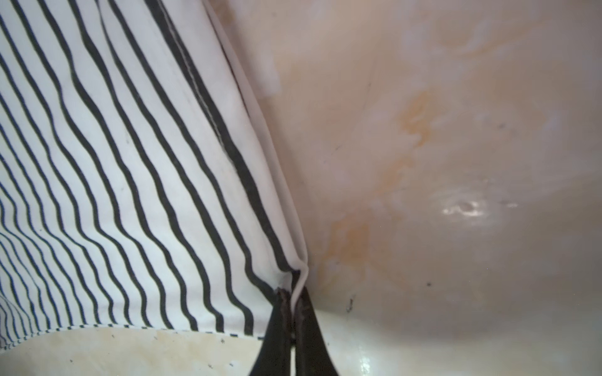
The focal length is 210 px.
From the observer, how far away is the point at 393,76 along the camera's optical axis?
0.07 m

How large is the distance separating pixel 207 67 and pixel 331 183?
6.2 centimetres

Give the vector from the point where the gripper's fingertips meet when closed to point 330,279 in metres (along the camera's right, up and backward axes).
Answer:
(0.017, 0.011, 0.004)

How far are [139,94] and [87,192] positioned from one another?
74mm

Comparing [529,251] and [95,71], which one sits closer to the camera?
[529,251]

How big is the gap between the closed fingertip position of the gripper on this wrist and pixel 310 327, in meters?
0.03

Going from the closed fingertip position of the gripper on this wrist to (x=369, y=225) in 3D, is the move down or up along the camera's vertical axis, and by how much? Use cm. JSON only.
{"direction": "up", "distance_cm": 3.4}

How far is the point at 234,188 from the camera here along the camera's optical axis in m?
0.09

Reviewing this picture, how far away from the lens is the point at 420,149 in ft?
0.22

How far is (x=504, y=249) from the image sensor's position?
0.221 ft

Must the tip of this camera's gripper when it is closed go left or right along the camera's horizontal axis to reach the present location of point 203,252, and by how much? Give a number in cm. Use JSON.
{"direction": "left", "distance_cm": 4.4}

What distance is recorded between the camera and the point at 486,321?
0.243 feet

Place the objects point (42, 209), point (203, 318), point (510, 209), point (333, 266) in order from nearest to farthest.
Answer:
point (510, 209)
point (333, 266)
point (203, 318)
point (42, 209)

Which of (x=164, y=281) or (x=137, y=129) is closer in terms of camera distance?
(x=137, y=129)

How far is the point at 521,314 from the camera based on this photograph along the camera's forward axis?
7.0 centimetres

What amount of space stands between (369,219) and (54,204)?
0.19 metres

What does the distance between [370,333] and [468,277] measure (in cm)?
4.4

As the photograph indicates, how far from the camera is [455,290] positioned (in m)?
0.07

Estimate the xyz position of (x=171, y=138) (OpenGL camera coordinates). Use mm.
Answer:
(-52, 16, -91)

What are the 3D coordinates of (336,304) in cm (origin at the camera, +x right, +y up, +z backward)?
(1.9, -5.1, -9.2)

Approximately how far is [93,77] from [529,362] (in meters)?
0.20

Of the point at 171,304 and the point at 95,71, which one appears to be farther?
the point at 171,304

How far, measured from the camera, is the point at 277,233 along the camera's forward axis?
90mm

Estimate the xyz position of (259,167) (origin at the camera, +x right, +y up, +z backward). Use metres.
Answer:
(-0.013, 0.004, -0.085)

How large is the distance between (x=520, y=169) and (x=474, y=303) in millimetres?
45

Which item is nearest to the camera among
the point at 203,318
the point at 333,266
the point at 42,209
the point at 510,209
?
the point at 510,209

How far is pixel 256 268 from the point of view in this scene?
9.9 cm
